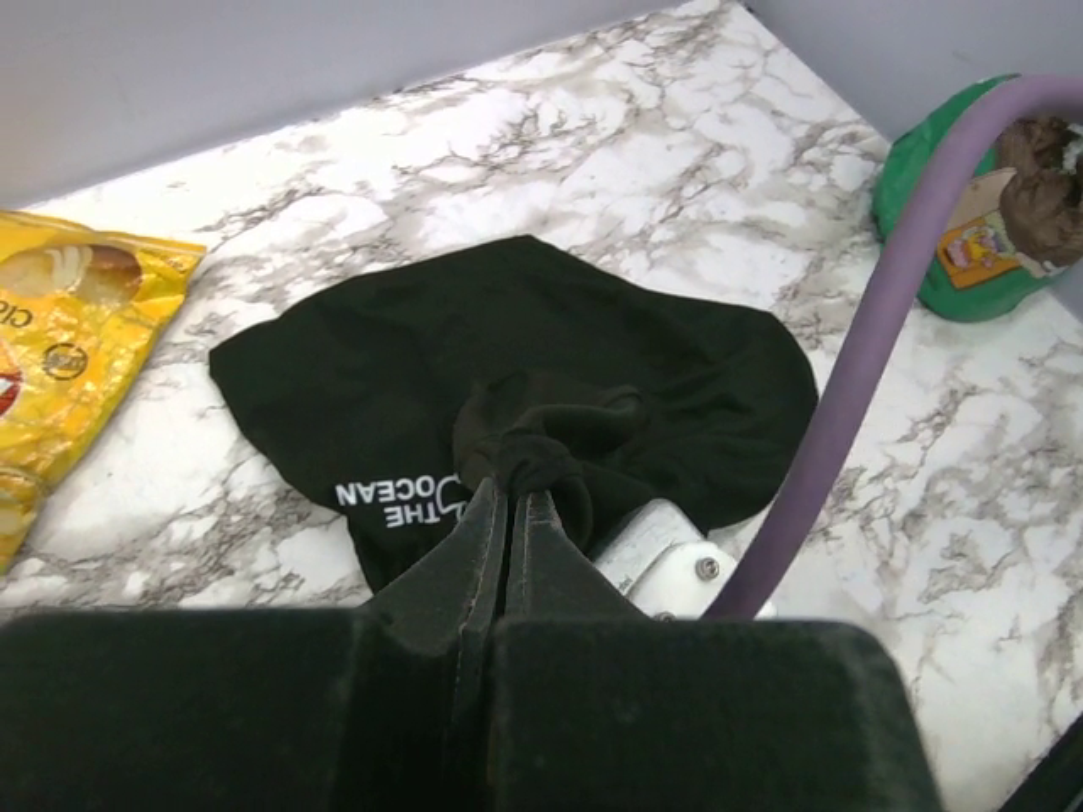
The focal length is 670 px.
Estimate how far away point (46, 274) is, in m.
0.414
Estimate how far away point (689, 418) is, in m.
0.463
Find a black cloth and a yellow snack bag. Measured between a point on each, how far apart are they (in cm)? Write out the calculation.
Black cloth: at (510, 362), depth ≈ 47.0 cm
Yellow snack bag: at (88, 296), depth ≈ 42.2 cm
Difference in the image plane ≈ 27.2 cm
Depth difference = 47.0 − 42.2 = 4.8 cm
Distance = √(difference in the image plane² + depth difference²) = √(27.2² + 4.8²) = 27.6 cm
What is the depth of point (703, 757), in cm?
3.0
